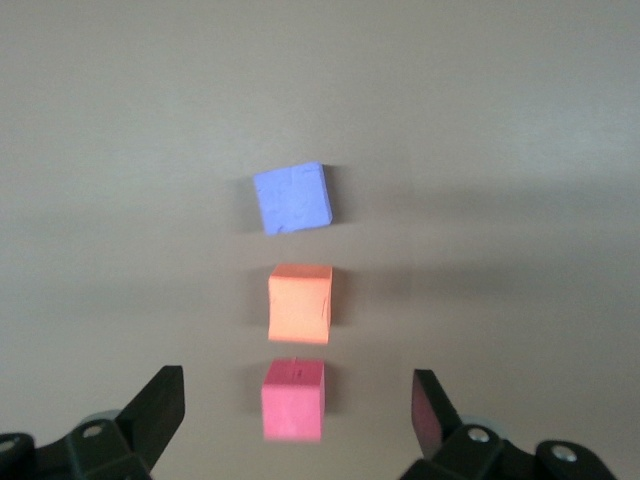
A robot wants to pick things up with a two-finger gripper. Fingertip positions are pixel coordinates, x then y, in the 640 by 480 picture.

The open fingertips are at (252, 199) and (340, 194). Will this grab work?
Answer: Yes

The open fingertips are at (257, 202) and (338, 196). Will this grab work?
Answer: Yes

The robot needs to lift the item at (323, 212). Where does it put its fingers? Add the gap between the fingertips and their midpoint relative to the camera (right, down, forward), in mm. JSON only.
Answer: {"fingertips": [[256, 205], [339, 189]], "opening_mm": 85, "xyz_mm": [-26, -47, 389]}

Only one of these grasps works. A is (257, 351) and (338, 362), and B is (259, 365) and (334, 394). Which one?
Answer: B

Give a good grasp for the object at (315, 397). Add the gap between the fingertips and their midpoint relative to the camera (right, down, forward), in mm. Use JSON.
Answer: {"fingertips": [[258, 395], [333, 397]], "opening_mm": 82, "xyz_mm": [-30, 168, 425]}

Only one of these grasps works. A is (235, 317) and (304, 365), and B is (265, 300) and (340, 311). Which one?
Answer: B

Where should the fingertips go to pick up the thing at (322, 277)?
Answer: [[265, 298], [340, 302]]

